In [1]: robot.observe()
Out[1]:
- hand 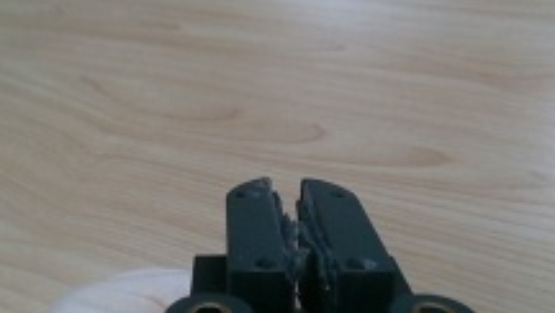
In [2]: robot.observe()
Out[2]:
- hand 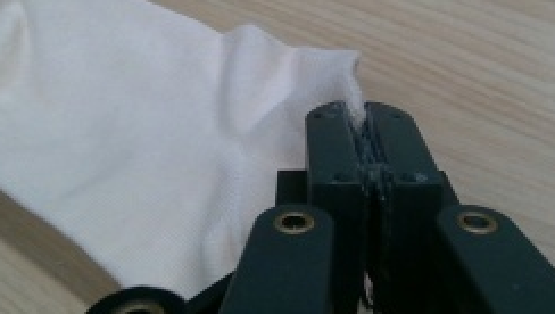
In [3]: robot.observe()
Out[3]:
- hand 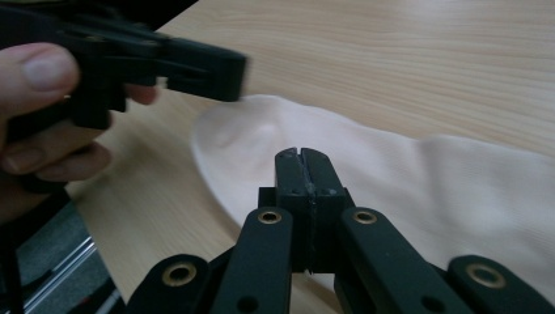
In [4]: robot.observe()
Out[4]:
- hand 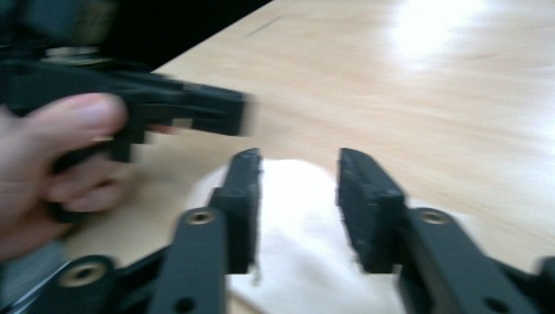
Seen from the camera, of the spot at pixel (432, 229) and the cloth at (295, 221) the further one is the cloth at (295, 221).
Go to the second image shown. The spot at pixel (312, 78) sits 15 centimeters from the camera.
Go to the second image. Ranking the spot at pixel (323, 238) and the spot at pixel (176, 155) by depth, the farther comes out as the spot at pixel (176, 155).
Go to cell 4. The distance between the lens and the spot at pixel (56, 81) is 15 centimeters.
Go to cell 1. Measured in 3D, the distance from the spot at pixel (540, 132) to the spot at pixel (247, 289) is 18 centimeters.
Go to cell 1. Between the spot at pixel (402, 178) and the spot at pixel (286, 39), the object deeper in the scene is the spot at pixel (286, 39).
